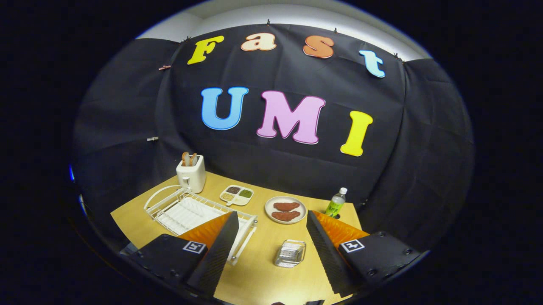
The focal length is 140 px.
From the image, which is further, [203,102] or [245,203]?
[203,102]

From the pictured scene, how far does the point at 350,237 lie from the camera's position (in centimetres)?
7.7

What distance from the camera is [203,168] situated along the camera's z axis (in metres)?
0.70

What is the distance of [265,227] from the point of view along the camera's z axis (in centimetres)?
49.4

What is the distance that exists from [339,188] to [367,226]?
17.27 inches

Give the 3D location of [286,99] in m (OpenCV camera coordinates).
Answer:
(0.059, -0.353, 0.668)

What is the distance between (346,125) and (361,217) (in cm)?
79.6

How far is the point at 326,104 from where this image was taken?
25.60 inches

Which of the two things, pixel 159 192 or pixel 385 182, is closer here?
pixel 159 192

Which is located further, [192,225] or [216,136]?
[216,136]

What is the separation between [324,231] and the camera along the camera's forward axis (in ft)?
0.31

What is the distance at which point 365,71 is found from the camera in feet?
1.76

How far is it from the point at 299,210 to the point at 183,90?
113.0cm

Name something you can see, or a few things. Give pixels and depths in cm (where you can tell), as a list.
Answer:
- green-labelled bottle (336, 203): 50.7 cm
- small clear wire basket (289, 253)
- white wire dish rack (186, 210)
- round plate (285, 210): 59.4 cm
- white toaster (191, 173): 55.9 cm
- wooden table (263, 271)

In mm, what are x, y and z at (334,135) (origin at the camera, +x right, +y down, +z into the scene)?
(326, -140, 702)

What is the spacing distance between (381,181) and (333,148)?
1.568ft

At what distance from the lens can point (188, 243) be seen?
61 millimetres

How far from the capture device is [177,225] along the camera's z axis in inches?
14.81
